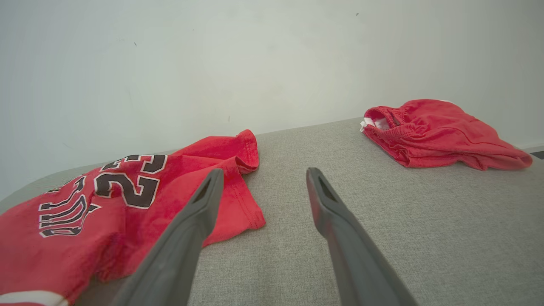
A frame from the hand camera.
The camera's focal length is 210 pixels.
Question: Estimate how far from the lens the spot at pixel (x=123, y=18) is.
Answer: Around 0.509m.

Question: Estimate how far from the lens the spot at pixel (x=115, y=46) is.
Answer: Around 0.540m.

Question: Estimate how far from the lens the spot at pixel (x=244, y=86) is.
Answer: Around 0.589m.

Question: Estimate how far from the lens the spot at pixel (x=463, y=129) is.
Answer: Around 0.250m.

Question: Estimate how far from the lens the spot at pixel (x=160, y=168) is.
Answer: Around 0.301m.

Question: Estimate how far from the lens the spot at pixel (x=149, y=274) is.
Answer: Around 0.057m.

